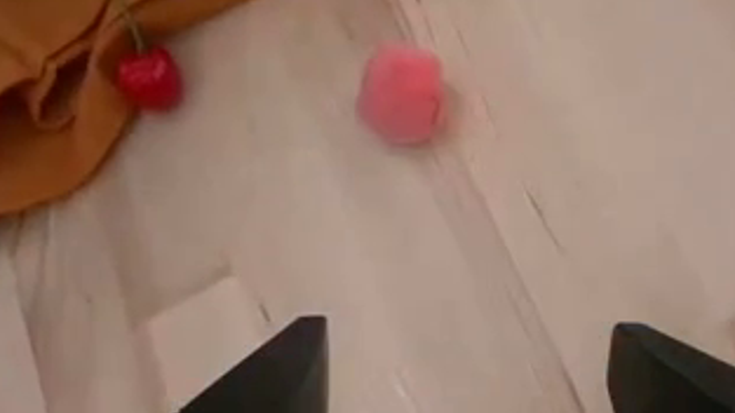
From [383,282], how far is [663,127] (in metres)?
0.10

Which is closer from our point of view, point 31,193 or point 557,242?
point 557,242

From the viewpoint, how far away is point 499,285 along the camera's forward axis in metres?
0.24

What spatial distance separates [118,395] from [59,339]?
36 mm

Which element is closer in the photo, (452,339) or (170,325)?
(452,339)

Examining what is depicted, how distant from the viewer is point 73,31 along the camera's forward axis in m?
0.31

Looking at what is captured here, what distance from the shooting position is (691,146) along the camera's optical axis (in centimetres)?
23.5

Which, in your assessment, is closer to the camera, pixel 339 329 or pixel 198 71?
pixel 339 329

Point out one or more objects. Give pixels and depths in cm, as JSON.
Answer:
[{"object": "small pink ball", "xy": [405, 95], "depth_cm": 24.7}, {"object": "red cherry", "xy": [149, 80], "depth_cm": 28.7}]

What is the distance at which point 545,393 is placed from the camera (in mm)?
231

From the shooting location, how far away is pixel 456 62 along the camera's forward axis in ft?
0.88

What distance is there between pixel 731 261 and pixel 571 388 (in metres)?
0.06

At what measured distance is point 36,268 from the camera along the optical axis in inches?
12.14

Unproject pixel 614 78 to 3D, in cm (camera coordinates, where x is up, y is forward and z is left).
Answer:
(4.2, 24.9, -8.1)

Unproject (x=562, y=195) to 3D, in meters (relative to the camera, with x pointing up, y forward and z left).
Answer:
(0.003, 0.245, -0.063)

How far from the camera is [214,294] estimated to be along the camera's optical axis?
27.8cm

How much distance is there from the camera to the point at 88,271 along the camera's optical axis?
0.30 meters

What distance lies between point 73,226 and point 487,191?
0.17 metres
